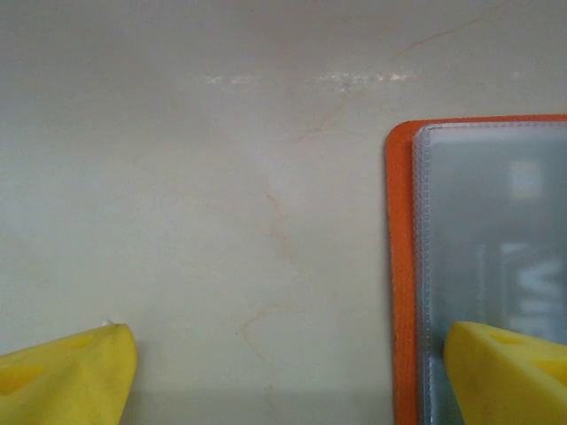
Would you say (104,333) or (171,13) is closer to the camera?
(104,333)

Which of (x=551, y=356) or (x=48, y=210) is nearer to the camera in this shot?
(x=551, y=356)

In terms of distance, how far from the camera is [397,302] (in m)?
0.099

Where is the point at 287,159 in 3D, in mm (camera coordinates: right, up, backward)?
(1, 16, -106)

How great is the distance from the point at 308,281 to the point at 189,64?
77 mm

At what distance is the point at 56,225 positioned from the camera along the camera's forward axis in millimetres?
105

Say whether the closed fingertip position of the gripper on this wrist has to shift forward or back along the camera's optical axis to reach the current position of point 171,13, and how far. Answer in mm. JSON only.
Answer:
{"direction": "forward", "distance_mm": 19}

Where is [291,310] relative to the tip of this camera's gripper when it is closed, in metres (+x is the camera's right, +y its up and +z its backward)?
(0.000, 0.006, -0.008)

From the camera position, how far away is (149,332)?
10.1cm

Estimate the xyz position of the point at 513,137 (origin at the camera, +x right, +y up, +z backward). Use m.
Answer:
(0.070, 0.023, -0.105)

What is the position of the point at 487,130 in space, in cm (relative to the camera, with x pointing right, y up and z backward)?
(6.2, 2.5, -10.6)

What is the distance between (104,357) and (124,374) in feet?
0.039

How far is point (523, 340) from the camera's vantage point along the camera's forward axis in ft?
0.253

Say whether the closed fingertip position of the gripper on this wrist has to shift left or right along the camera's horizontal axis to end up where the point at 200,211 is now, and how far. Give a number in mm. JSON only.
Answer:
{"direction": "left", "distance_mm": 27}

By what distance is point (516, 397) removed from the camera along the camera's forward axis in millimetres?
66

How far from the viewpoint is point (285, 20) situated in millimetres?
111

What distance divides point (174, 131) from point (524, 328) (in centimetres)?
11.7

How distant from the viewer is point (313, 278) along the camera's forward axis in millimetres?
102

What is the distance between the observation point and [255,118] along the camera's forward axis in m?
0.108

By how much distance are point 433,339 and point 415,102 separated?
7.1 centimetres

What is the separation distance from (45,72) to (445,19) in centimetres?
12.9

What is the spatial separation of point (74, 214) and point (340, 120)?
0.086 metres

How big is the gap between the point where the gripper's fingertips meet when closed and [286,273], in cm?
1.9

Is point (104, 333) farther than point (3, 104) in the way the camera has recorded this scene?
No

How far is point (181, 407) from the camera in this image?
99mm
